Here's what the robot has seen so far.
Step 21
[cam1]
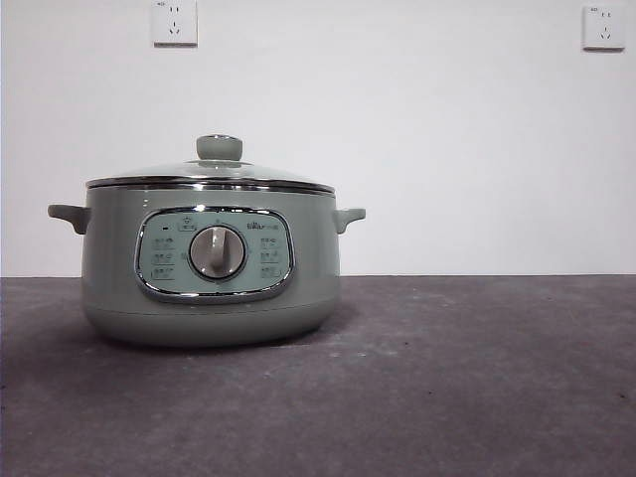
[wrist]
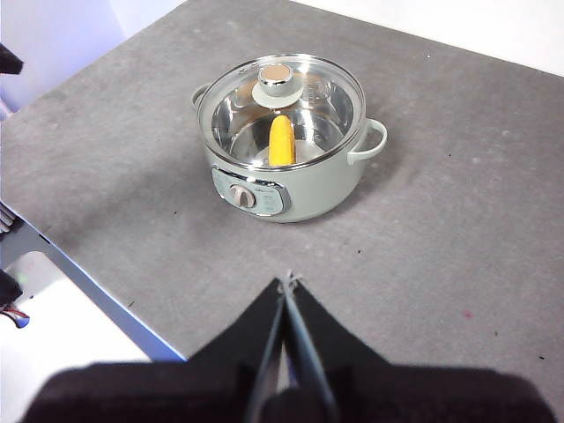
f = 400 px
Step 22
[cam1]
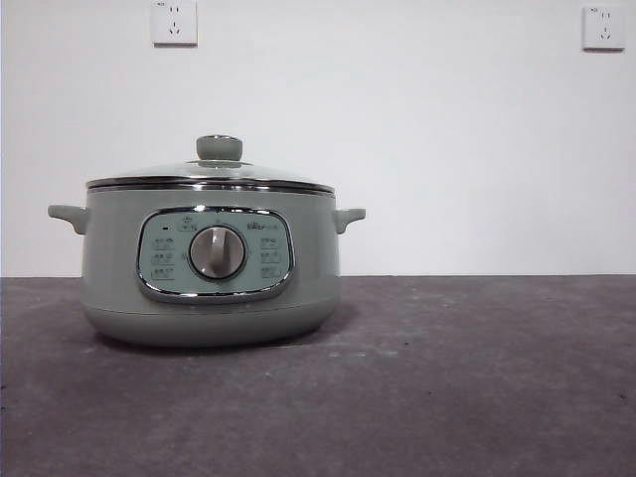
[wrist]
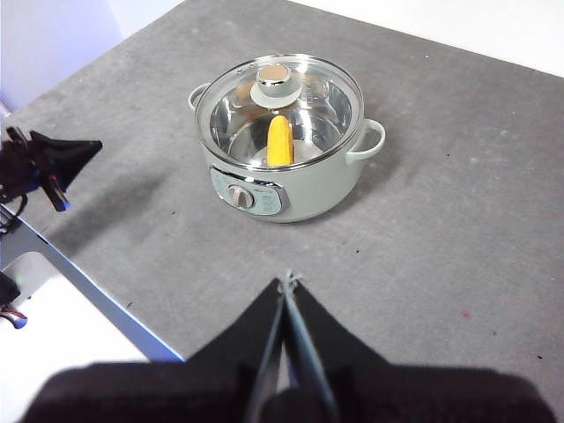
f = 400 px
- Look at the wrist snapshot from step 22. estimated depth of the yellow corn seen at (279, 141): 59.9 cm.
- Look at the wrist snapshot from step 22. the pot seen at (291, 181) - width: 22.7 cm.
